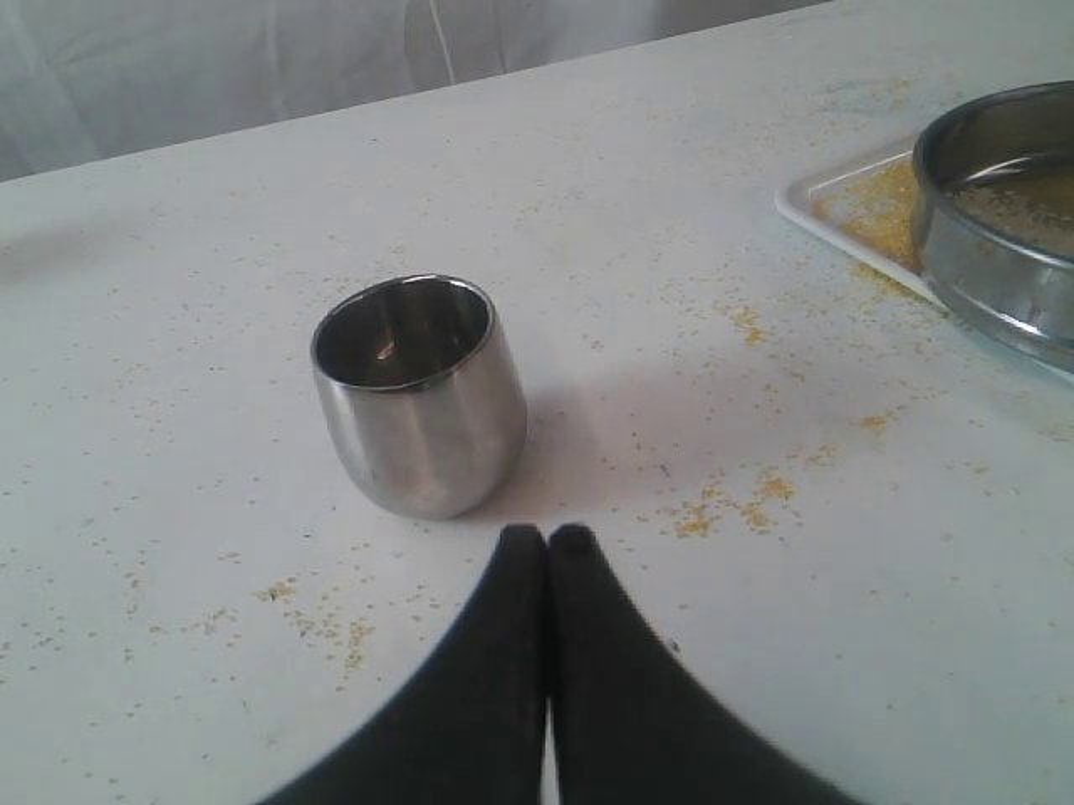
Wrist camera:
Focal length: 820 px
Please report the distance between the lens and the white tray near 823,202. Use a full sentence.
Looking through the camera, the white tray near 823,202 is about 46.0 centimetres away.

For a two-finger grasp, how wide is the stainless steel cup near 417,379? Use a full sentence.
The stainless steel cup near 417,379 is approximately 6.8 centimetres in width.

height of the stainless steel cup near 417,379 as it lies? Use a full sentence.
As it sits, the stainless steel cup near 417,379 is 7.6 centimetres tall.

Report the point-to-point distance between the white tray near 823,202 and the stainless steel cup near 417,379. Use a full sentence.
A straight line from the white tray near 823,202 to the stainless steel cup near 417,379 would be 29.1 centimetres long.

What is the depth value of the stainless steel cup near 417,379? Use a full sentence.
The depth of the stainless steel cup near 417,379 is 27.0 centimetres.

